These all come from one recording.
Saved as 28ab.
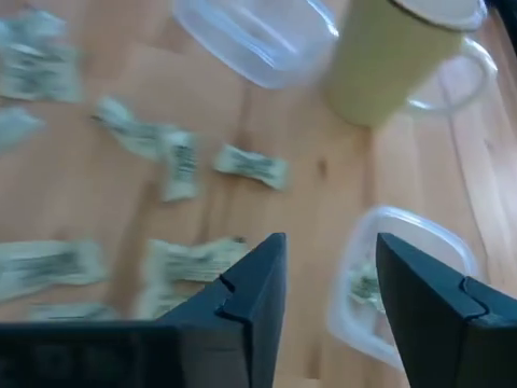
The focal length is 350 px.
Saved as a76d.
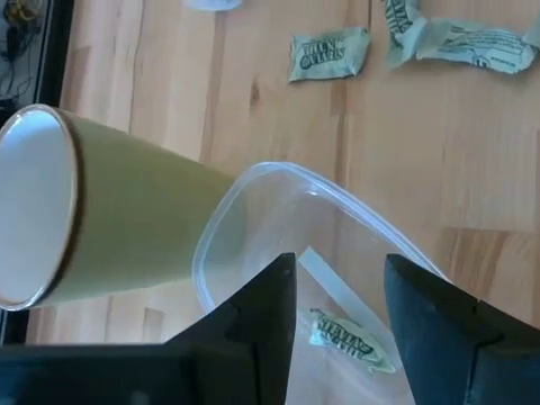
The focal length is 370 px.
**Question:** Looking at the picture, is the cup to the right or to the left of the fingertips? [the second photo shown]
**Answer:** left

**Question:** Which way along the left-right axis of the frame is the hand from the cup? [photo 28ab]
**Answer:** left

